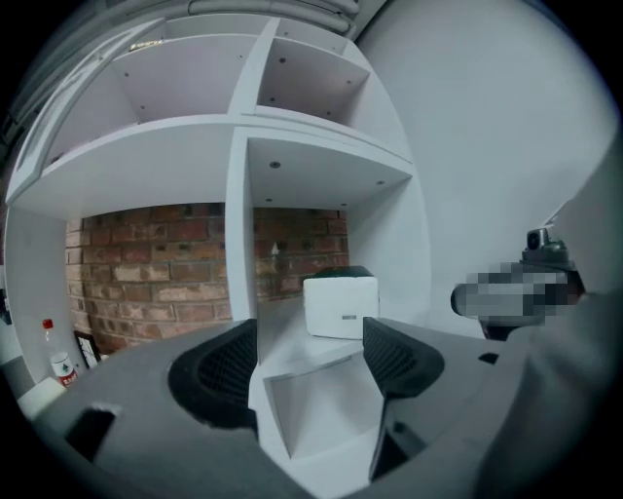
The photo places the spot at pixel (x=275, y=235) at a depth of 42.7 cm.
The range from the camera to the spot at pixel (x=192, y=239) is 34.1 cm.
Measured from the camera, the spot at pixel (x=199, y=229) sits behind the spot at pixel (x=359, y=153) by 18.2 cm.
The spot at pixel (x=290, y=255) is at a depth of 44.1 cm.
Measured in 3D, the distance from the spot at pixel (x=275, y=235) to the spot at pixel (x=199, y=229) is 22.2 cm.
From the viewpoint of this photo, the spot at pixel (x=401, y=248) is 24.8 cm away.
